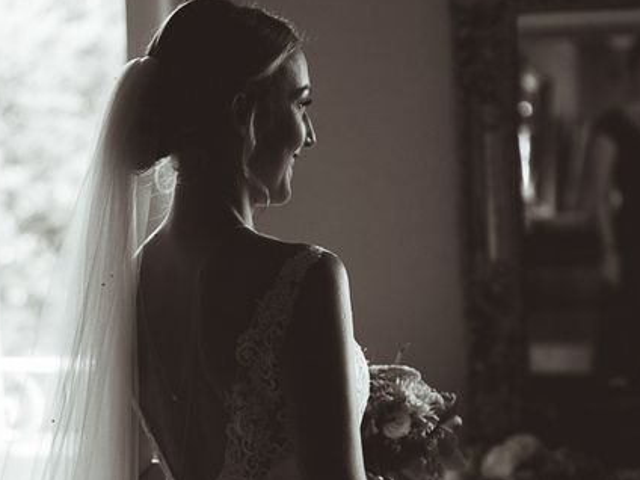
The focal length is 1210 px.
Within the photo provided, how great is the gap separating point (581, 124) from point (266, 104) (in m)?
1.80

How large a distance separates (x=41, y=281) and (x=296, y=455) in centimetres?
259

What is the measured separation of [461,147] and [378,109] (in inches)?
12.6

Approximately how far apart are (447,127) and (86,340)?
1.89 m

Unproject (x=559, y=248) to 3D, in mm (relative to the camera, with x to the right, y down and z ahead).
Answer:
(667, 23, 3371)

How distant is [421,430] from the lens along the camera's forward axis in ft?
6.29

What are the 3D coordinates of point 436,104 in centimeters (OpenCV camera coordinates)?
(35, -40, 357)

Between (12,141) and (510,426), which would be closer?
(510,426)

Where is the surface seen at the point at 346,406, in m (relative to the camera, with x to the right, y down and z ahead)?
(0.04, 0.22, 1.62)

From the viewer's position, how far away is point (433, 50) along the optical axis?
11.7 feet

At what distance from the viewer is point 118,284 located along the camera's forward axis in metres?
1.88

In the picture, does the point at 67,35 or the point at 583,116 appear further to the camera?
the point at 67,35

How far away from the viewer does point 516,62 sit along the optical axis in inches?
132

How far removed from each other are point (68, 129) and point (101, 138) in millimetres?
2252

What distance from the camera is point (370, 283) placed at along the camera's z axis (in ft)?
11.9

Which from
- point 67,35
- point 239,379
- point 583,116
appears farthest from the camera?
point 67,35

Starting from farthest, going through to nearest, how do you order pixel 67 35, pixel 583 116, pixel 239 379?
pixel 67 35, pixel 583 116, pixel 239 379

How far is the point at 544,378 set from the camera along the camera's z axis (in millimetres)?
3401

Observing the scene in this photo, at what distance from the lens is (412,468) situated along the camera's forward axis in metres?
1.91

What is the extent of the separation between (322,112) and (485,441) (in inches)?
42.1

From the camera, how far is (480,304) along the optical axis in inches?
134

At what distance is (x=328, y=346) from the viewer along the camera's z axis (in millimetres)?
1616

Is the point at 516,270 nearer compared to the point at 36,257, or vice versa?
the point at 516,270
